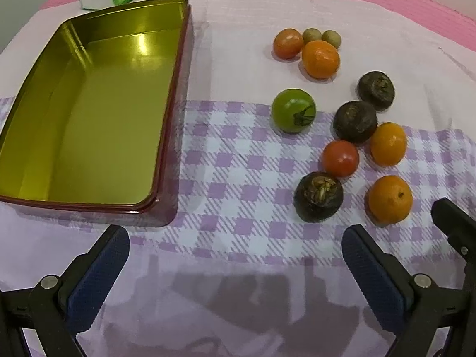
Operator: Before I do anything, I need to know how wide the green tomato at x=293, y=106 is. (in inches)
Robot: Approximately 1.5 inches
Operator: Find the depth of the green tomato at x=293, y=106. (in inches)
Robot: Approximately 7.7 inches
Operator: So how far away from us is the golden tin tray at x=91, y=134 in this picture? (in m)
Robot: Approximately 0.221 meters
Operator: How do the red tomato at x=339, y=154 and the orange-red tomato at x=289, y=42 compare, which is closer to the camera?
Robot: The red tomato
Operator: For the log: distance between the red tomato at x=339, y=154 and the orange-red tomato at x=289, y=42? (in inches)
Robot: Approximately 5.3 inches
